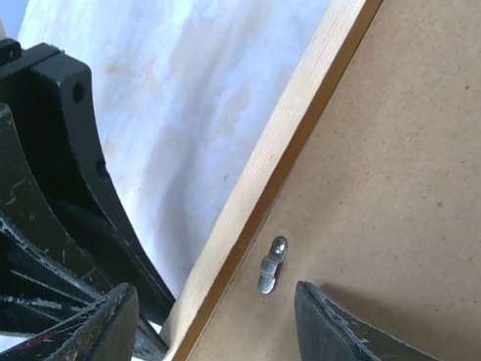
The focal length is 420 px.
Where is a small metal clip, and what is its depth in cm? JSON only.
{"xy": [274, 259], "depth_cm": 16.5}
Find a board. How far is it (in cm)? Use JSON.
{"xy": [453, 210], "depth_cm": 12.4}
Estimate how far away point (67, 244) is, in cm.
15.4
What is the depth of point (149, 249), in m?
0.24
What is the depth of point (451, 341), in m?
0.12
